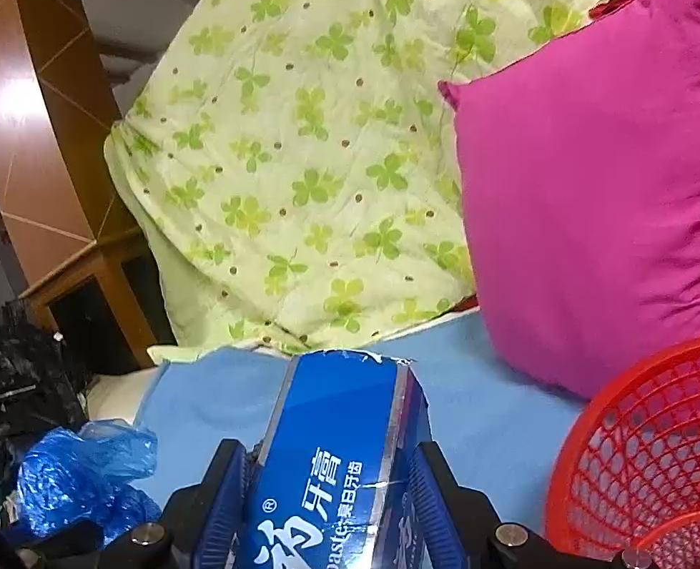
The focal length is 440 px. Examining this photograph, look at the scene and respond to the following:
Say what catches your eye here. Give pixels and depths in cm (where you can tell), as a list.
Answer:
- toothpaste box (338, 517): 9.6 cm
- red mesh basket (674, 395)

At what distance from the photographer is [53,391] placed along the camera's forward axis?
882mm

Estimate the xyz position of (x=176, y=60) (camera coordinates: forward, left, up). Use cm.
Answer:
(112.5, 50.3, 68.9)

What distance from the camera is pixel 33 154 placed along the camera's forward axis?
40.43 inches

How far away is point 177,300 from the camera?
1237 millimetres

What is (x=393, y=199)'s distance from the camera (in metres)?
1.033

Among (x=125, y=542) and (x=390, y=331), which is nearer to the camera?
(x=125, y=542)

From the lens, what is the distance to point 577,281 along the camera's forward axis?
1.112 feet

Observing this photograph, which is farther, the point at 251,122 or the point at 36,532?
the point at 251,122

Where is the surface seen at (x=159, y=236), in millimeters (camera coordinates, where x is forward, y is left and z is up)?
(1196, 551, 151)

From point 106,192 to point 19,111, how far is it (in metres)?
0.419

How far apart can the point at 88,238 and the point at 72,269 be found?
0.115 meters

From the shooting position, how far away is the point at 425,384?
58.9 centimetres

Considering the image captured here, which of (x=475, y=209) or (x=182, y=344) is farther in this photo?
(x=182, y=344)

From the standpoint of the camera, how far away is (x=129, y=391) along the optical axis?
0.957 m

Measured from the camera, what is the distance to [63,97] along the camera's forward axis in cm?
106.2

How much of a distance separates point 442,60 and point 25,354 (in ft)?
3.944

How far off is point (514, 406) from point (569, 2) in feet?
1.713
